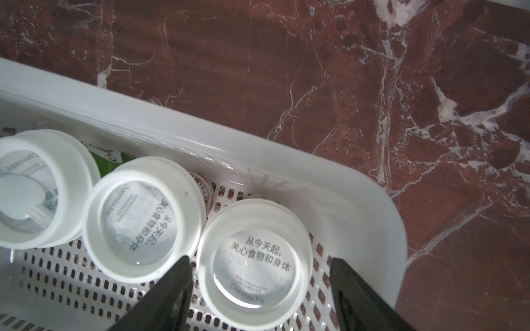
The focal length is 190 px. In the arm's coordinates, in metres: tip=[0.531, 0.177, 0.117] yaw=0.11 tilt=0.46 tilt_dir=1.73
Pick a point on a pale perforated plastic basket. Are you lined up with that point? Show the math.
Pale perforated plastic basket: pixel (58, 293)
Going straight down, the gripper lands at: (262, 259)
Error right in the picture ≈ -0.223 m
Error up in the picture ≈ -0.085 m
Picture right, in the arm's axes = (cos(yaw), sin(yaw)) = (cos(0.11), sin(0.11)) = (0.994, 0.110)
Picture up, in the arm's axes = (-sin(yaw), cos(yaw)) = (-0.110, 0.994)
Move = error right × picture right + error up × picture up = -0.223 × (0.994, 0.110) + (-0.085) × (-0.110, 0.994) = (-0.212, -0.109) m
New position = tip + move = (0.531, 0.177) + (-0.212, -0.109) = (0.319, 0.068) m
Length of the move = √((-0.212)² + (-0.109)²) = 0.238 m
Lined up (within 0.02 m)? 0.238 ≥ 0.02, so no
